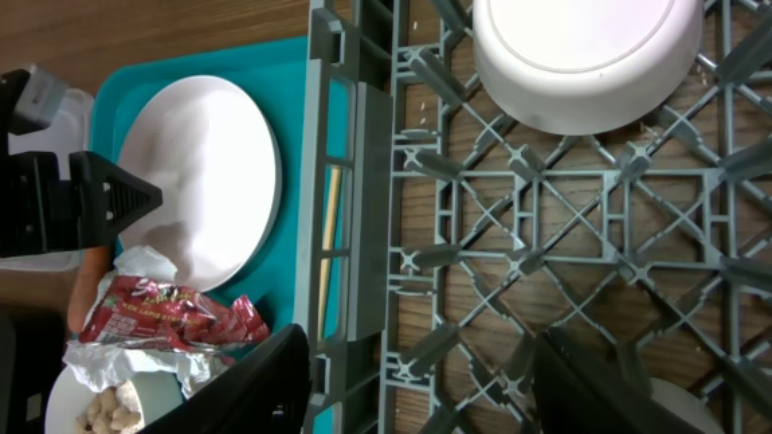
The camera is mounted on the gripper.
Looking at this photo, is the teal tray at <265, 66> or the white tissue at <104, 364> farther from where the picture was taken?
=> teal tray
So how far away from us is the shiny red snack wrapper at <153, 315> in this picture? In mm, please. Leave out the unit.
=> 338
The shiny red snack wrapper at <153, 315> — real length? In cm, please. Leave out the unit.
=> 13
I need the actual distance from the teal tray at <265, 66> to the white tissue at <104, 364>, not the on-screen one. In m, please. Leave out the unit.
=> 0.26
